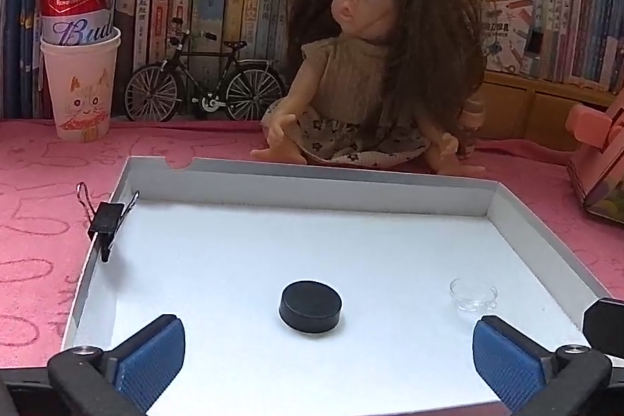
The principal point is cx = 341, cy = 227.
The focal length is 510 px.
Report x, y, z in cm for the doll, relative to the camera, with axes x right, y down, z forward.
(3.5, -13.2, 45.8)

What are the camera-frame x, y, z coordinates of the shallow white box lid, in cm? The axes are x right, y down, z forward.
(-7.7, -2.0, 37.0)

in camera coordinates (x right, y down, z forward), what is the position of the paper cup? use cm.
(-22.5, -9.6, 41.4)

